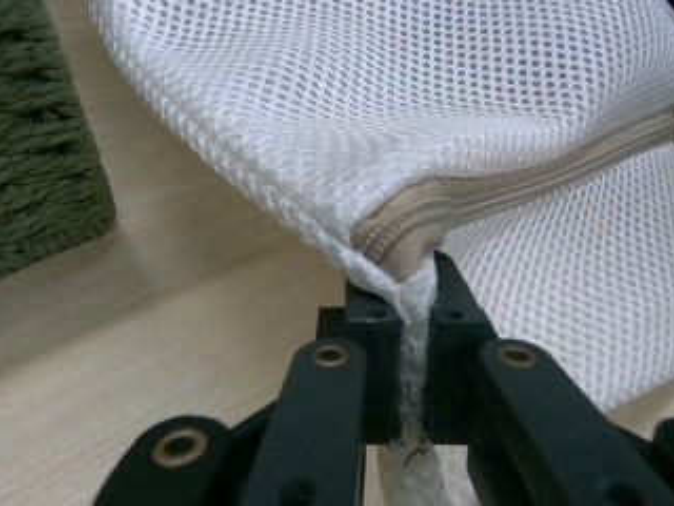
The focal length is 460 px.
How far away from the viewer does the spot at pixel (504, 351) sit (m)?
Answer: 0.072 m
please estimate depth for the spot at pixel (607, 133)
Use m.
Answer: 0.166 m
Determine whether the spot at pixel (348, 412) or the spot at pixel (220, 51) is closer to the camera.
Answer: The spot at pixel (348, 412)
